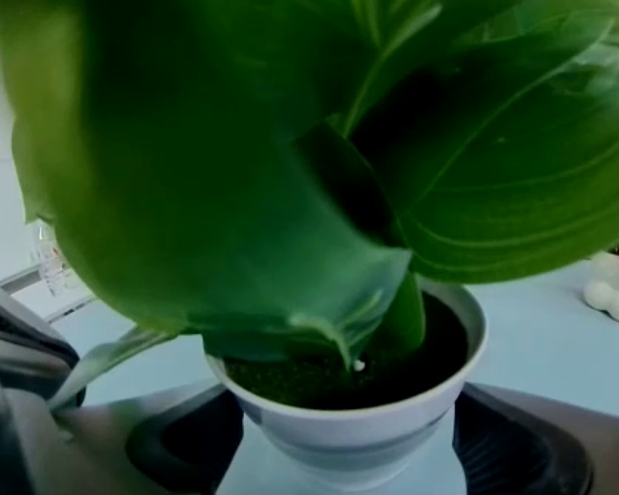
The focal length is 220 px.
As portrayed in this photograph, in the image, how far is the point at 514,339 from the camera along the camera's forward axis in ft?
0.48

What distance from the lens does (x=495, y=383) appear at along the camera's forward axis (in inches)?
4.37

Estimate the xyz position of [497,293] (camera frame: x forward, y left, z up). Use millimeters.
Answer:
(235, -254, -57)

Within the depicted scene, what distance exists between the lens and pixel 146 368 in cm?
18.4

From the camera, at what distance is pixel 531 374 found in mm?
105

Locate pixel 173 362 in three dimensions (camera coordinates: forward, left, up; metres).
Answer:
(0.192, 0.139, -0.109)

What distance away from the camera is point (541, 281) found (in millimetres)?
239

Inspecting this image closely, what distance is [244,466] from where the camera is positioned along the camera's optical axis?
9.3cm

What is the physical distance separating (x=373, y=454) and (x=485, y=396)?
4.0 cm

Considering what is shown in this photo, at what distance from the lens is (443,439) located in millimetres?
86

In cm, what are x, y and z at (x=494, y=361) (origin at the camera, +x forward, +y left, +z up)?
(13.2, -15.2, -9.3)

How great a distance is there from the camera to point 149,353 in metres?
0.21

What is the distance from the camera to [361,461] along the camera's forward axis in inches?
2.03
